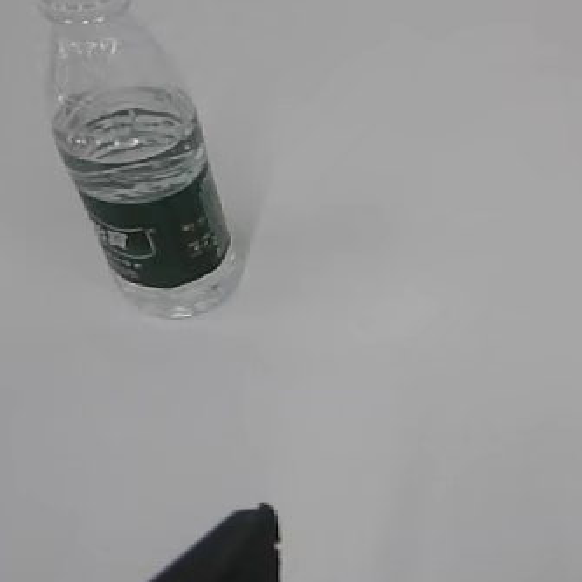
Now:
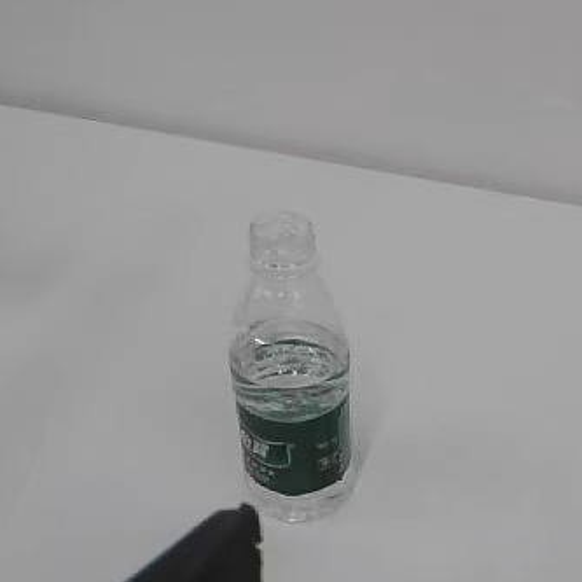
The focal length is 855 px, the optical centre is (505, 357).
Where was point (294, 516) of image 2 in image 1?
[177, 311]
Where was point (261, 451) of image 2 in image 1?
[119, 242]
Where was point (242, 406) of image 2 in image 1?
[84, 194]
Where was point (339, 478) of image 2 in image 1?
[218, 263]
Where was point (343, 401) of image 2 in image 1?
[201, 172]
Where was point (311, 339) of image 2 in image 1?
[148, 107]
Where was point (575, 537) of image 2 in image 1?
[488, 298]
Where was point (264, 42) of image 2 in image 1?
out of view
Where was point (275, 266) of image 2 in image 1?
[75, 8]
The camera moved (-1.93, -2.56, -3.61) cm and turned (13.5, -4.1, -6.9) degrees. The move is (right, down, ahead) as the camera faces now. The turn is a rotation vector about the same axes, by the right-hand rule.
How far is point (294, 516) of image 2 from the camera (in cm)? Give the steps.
In image 1: (177, 311)
Lens distortion: small
Corrected for the turn = (177, 311) rotated by (-13.5, 4.1, 6.9) degrees = (238, 477)
Shift in x = 238 - 294 = -56 px
Pixels from centre = 238 - 505 = -267 px
Depth = (focal length * move right - pixels from centre * move ahead) / shift = (855 * (-1.93) - (-267) * (-3.61)) / (-56) = (-1650.15 - 963.87) / (-56) = -2614.02 / (-56) = 46.7 cm
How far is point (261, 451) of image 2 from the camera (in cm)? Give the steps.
In image 1: (119, 242)
Lens distortion: small
Corrected for the turn = (119, 242) rotated by (-13.5, 4.1, 6.9) degrees = (198, 404)
Shift in x = 198 - 261 = -63 px
Pixels from centre = 198 - 505 = -307 px
Depth = (focal length * move right - pixels from centre * move ahead) / shift = (855 * (-1.93) - (-307) * (-3.61)) / (-63) = (-1650.15 - 1108.27) / (-63) = -2758.42 / (-63) = 43.8 cm
